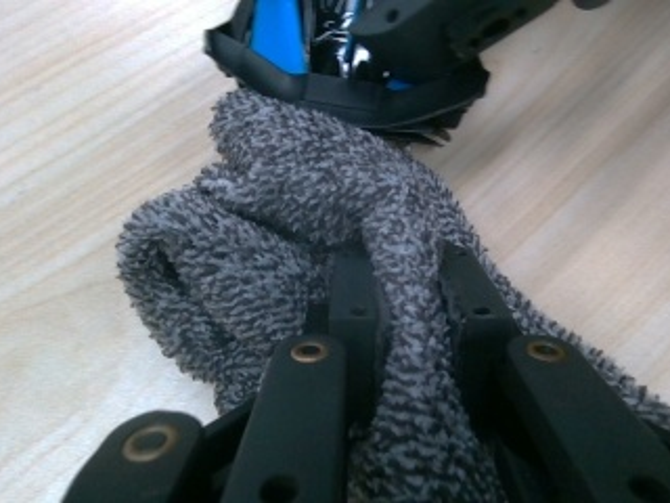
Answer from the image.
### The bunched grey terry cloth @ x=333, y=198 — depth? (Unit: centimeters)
I'd say 8.5 cm.

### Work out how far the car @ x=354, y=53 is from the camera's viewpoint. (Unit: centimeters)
About 10.9 cm from the camera.

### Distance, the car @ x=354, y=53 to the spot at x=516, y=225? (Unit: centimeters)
Straight line: 6.6 cm.

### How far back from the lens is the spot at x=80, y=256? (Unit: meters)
0.126 m.

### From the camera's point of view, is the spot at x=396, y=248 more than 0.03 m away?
yes

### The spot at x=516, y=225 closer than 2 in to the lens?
no

